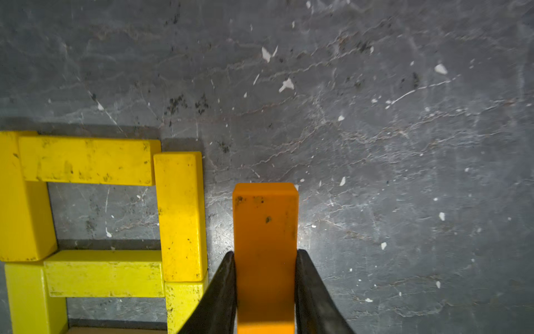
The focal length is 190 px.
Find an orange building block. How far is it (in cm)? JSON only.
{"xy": [265, 228], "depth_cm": 7.9}
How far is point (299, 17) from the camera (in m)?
0.129
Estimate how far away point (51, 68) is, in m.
0.133
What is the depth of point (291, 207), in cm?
7.9
